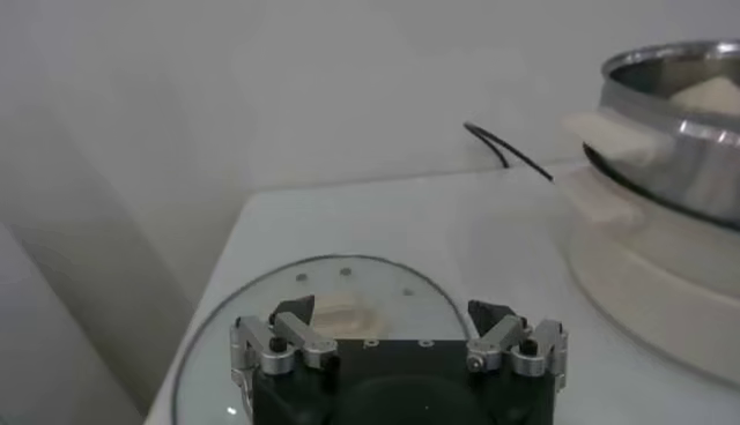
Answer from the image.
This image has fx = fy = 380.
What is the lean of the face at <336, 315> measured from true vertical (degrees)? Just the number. 38
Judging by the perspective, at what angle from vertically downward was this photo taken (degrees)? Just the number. 57
